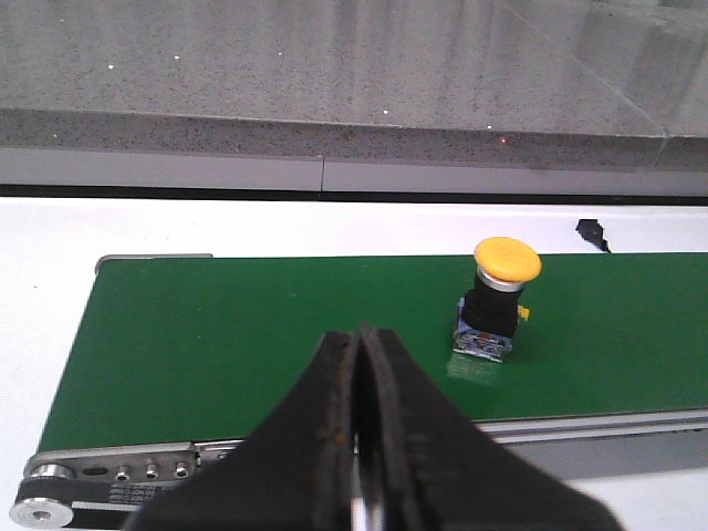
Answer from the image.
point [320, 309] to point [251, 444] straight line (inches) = 12.0
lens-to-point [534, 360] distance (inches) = 14.0
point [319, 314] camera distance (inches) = 14.5
